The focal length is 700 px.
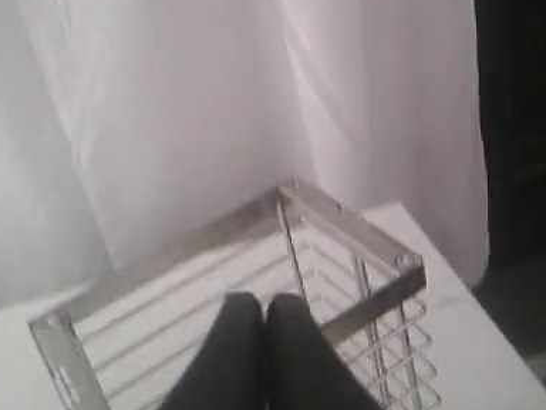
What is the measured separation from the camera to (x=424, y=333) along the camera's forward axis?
22.37 inches

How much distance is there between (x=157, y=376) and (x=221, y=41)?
32.4 centimetres

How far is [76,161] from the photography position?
28.13 inches

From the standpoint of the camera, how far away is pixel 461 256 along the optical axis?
0.904m

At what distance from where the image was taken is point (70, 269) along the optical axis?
0.775 meters

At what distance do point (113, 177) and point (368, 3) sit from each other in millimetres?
320

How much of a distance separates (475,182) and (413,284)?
1.941ft

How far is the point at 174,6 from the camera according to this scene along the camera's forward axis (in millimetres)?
662

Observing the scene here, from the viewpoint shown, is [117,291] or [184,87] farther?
[184,87]

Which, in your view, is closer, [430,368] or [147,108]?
[430,368]

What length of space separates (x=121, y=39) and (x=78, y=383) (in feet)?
1.403

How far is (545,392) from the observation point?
53.4 cm

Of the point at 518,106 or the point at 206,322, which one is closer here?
the point at 206,322

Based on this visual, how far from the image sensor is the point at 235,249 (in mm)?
741

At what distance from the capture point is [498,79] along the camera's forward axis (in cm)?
246.2

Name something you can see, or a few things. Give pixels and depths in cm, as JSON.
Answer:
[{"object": "holder", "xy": [241, 274], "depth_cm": 70.6}]

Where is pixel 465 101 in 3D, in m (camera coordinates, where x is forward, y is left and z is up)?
(0.809, -0.221, 0.119)

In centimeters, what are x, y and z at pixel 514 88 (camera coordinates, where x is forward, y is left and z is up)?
(250.0, -85.3, 41.3)
